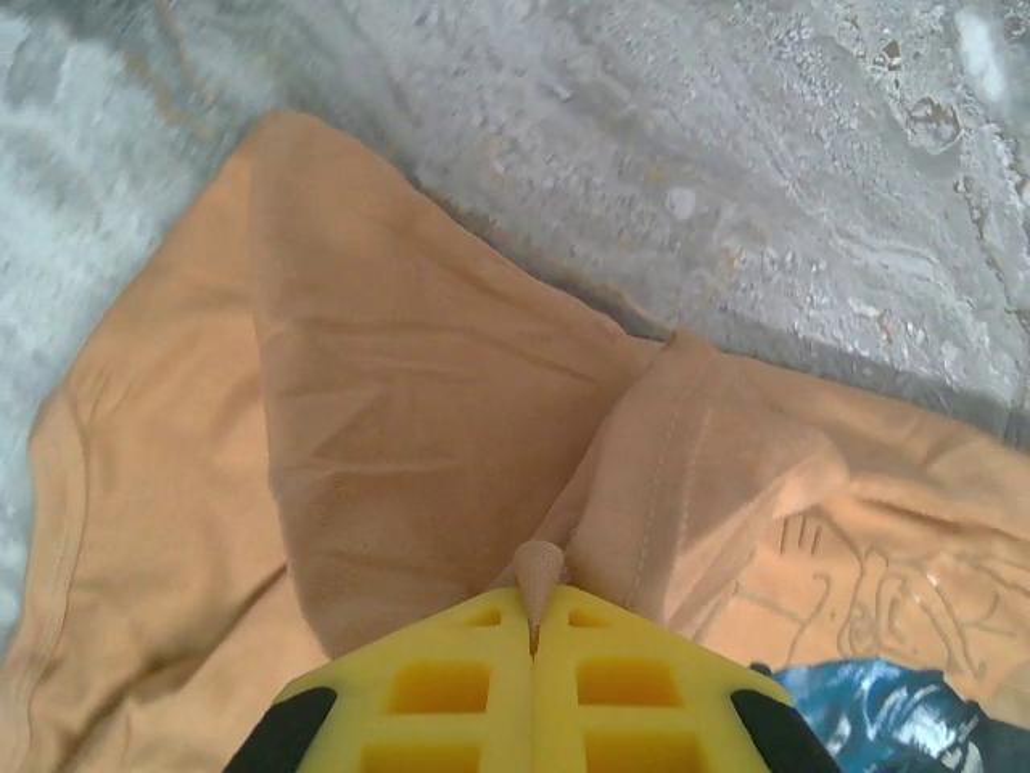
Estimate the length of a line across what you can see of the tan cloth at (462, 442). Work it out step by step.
True span ≈ 34.4 cm
Opposite edges: (32, 442), (995, 442)
Span in the image = 995 - 32 = 963 px
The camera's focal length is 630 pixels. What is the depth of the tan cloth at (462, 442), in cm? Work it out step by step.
Distance from the camera = focal length · true span / span in the image = 630 · 34.4 / 963 = 22.5 cm
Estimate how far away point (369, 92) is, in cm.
18.2
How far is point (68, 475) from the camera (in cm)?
19.7
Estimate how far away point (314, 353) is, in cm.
18.8
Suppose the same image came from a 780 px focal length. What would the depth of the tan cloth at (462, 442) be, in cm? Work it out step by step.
Distance from the camera = focal length · true span / span in the image = 780 · 34.4 / 963 = 27.9 cm
